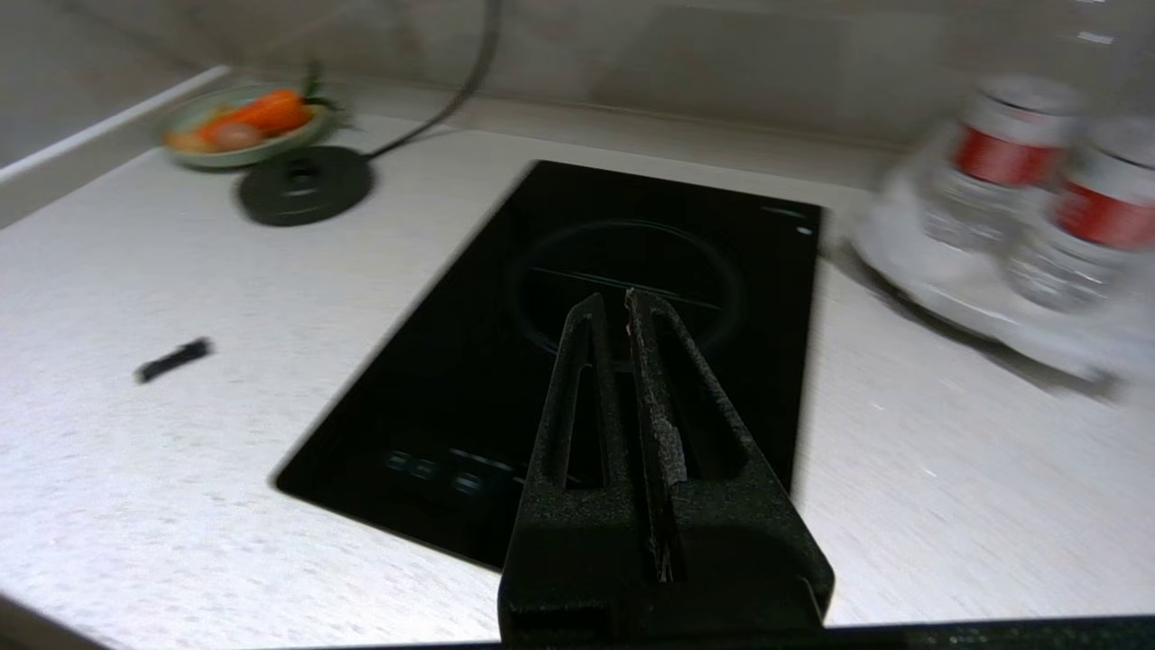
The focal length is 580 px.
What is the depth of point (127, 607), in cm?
31.3
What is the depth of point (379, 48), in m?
0.693
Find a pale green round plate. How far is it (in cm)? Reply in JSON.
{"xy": [186, 118], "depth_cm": 71.7}
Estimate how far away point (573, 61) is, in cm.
62.4
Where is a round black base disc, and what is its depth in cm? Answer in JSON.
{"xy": [310, 181], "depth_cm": 59.1}
